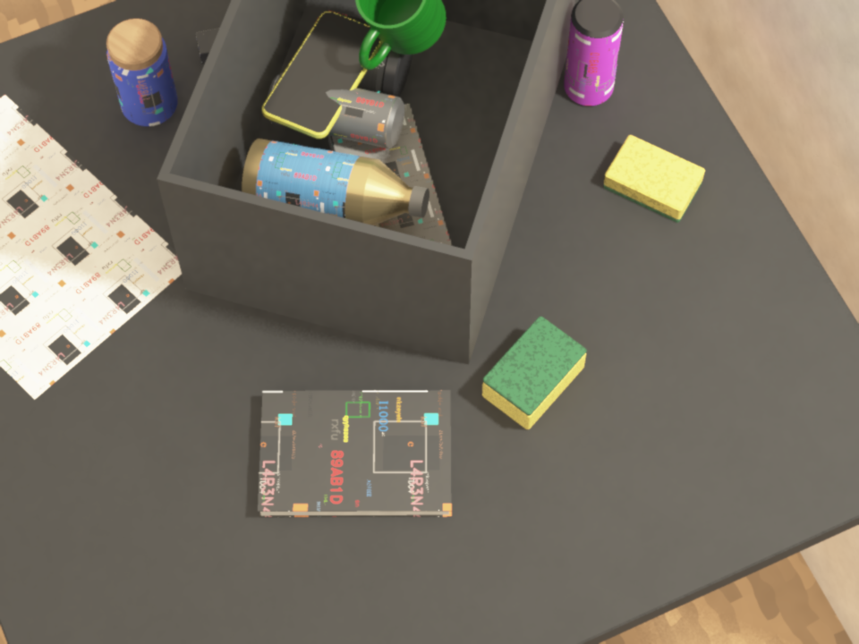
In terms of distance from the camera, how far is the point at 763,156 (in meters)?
2.209

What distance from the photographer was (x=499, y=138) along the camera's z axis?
2.026 metres

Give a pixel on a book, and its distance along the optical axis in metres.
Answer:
[355, 453], 1.853 metres

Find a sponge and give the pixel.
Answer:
[533, 372]

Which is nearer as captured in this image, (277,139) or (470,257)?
(470,257)

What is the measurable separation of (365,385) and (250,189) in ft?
0.739

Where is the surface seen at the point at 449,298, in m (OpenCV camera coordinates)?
(0.019, -0.022, 1.794)

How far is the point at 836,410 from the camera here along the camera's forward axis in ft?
6.192

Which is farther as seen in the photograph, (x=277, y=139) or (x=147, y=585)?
(x=277, y=139)

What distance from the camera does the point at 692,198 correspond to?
198.9 cm

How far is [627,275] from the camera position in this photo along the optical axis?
195.6 cm

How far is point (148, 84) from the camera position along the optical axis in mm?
1965

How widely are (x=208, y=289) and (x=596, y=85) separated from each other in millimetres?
458

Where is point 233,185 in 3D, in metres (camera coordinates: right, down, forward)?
(-0.204, -0.142, 1.997)

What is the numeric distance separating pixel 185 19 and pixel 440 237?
411mm

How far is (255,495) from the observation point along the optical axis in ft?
6.074

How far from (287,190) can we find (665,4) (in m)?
0.649

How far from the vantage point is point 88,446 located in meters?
1.875

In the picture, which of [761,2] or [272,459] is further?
[761,2]
